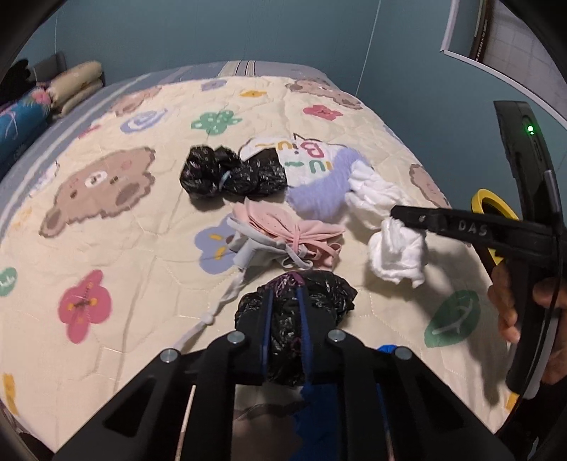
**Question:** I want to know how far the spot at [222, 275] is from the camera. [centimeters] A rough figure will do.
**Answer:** about 18 cm

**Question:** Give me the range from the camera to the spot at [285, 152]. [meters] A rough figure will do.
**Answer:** about 0.30 m

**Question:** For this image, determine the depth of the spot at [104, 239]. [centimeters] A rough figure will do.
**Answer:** about 19 cm

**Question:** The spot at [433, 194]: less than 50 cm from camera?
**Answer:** yes

